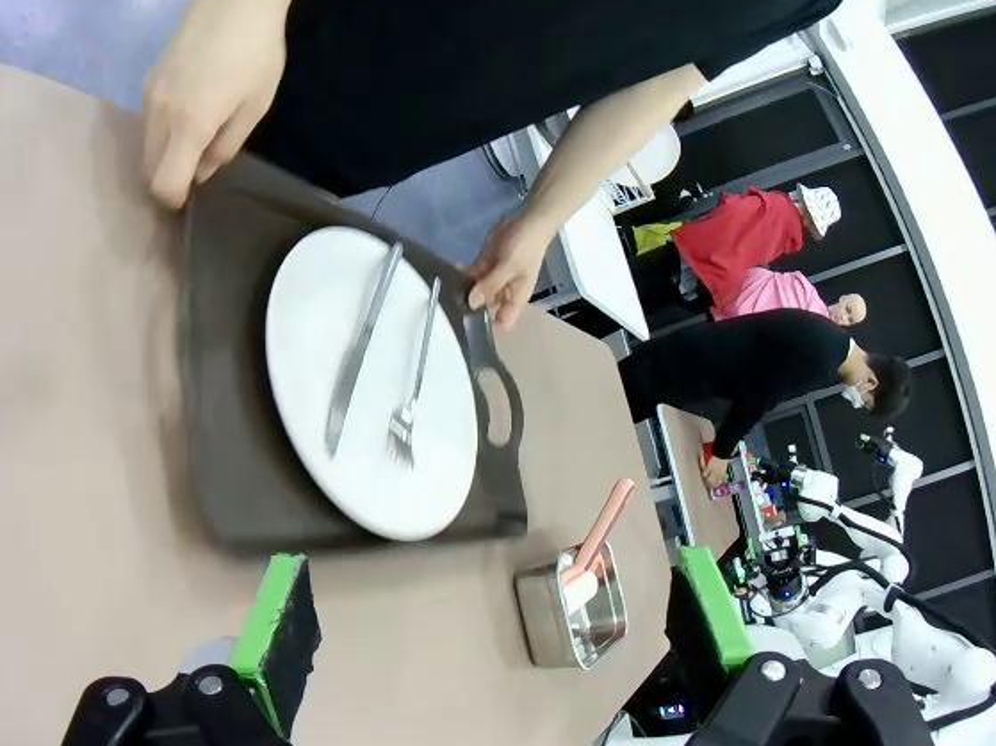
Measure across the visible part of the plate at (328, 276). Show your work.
Physical span ≈ 26.1 cm
Edges: (318, 232), (425, 538)
Apparent span = √((425 - 318)² + (538 - 232)²) = 324 px
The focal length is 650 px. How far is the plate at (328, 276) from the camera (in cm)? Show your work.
Depth = focal length · physical span / apparent span = 650 · 26.1 / 324 = 52.4 cm
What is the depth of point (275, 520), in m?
0.395
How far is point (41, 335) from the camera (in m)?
0.286
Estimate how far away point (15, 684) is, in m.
0.217
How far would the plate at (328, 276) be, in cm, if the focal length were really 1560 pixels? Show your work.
Depth = focal length · physical span / apparent span = 1560 · 26.1 / 324 = 125.7 cm
